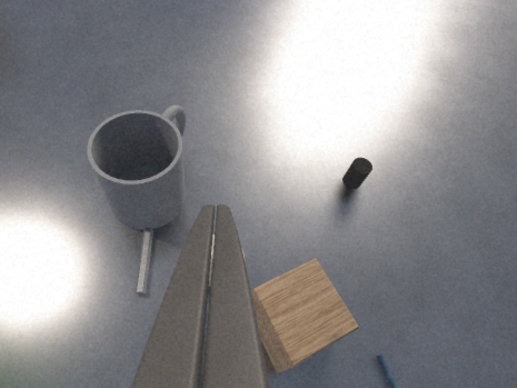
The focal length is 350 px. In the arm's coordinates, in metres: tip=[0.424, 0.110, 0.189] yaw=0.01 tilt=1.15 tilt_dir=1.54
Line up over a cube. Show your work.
Cube: at (300, 315)
Where the gripper would land if lowered vertically: (208, 282)
Offset right in the picture ≈ 0.064 m
Offset up in the picture ≈ -0.028 m
Picture right, in the arm's axes = (cos(yaw), sin(yaw)) = (cos(0.01), sin(0.01)) = (1.000, 0.010)
Picture up, in the arm's axes = (-sin(yaw), cos(yaw)) = (-0.010, 1.000)
Move = offset right · picture right + offset up · picture up = 0.064 · (1.000, 0.010) + (-0.028) · (-0.010, 1.000) = (0.064, -0.027) m
Goal = tip + move = (0.424, 0.110) + (0.064, -0.027) = (0.488, 0.083) m
Length of the move = √(0.064² + (-0.027)²) = 0.069 m
Lined up before the move (within 0.02 m)? 0.069 ≥ 0.02, so no
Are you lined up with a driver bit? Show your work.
Driver bit: at (143, 261)
Where the gripper would land if lowered vertically: (208, 282)
Offset right in the picture ≈ -0.055 m
Offset up in the picture ≈ 0.021 m
Picture right, in the arm's axes = (cos(yaw), sin(yaw)) = (cos(0.01), sin(0.01)) = (1.000, 0.010)
Picture up, in the arm's axes = (-sin(yaw), cos(yaw)) = (-0.010, 1.000)
Move = offset right · picture right + offset up · picture up = -0.055 · (1.000, 0.010) + 0.021 · (-0.010, 1.000) = (-0.055, 0.020) m
Goal = tip + move = (0.424, 0.110) + (-0.055, 0.020) = (0.369, 0.130) m
Length of the move = √((-0.055)² + 0.020²) = 0.059 m
Lined up (within 0.02 m)? 0.059 ≥ 0.02, so no
